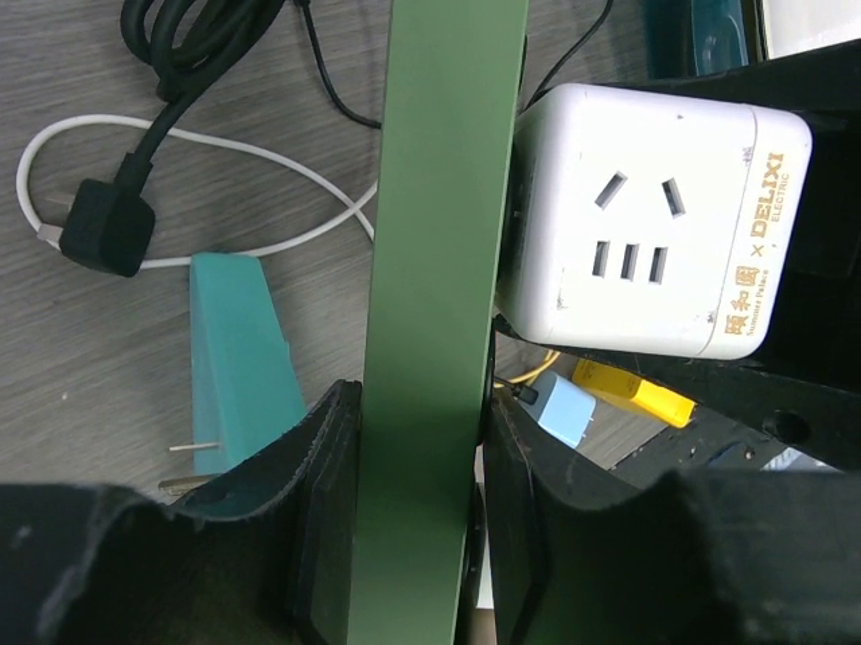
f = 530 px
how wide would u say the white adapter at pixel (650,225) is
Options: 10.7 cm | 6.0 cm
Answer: 6.0 cm
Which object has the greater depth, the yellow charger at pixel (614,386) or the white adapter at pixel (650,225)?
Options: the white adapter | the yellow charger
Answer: the yellow charger
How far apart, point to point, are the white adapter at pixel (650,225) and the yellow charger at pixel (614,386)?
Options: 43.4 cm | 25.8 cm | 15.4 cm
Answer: 25.8 cm
